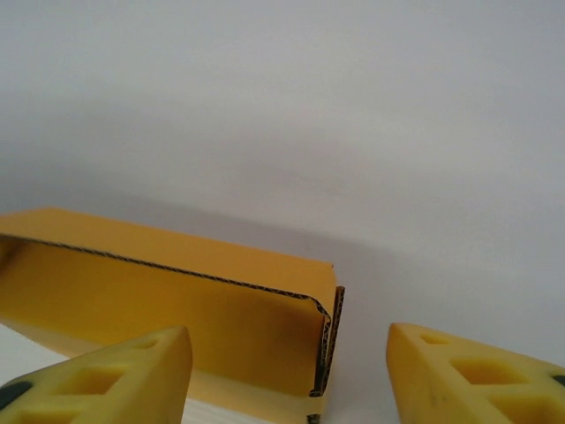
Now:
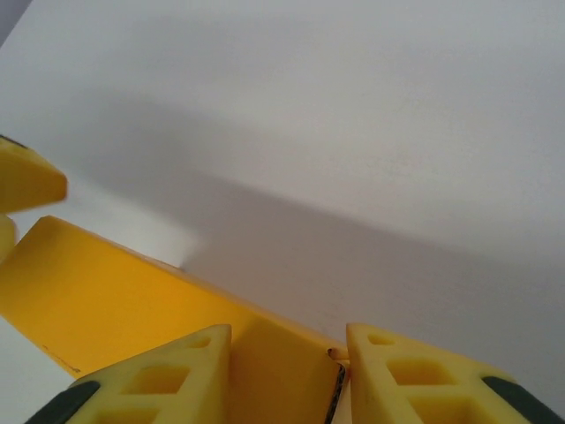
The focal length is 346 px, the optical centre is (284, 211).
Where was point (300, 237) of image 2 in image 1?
[259, 240]
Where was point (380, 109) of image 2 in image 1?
[315, 148]
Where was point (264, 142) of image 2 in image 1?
[221, 167]
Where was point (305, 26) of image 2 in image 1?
[250, 82]
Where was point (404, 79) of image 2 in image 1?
[331, 128]
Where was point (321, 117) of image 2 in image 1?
[269, 151]
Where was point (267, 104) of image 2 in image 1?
[221, 138]
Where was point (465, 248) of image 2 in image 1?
[384, 242]
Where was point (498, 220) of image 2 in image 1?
[402, 223]
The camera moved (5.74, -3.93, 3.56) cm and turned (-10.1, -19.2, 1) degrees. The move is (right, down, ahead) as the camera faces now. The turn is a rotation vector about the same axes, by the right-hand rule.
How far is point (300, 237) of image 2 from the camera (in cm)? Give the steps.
Match in image 1: (259, 240)
Lens distortion: small
With the camera's turn undone = (259, 240) rotated by (10.1, 19.2, -1) degrees = (377, 178)
Shift in x = 377 - 300 = 77 px
Pixels from centre = 377 - 284 = 93 px
Depth = (focal length * move right - pixels from centre * move ahead) / shift = (346 * 5.74 - 93 * 3.56) / 77 = (1986.04 - 331.08) / 77 = 1654.96 / 77 = 21.5 cm
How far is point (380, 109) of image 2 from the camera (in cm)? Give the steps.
Match in image 1: (315, 148)
Lens distortion: small
With the camera's turn undone = (315, 148) rotated by (10.1, 19.2, -1) degrees = (444, 70)
Shift in x = 444 - 380 = 64 px
Pixels from centre = 444 - 284 = 160 px
Depth = (focal length * move right - pixels from centre * move ahead) / shift = (346 * 5.74 - 160 * 3.56) / 64 = (1986.04 - 569.6) / 64 = 1416.44 / 64 = 22.1 cm
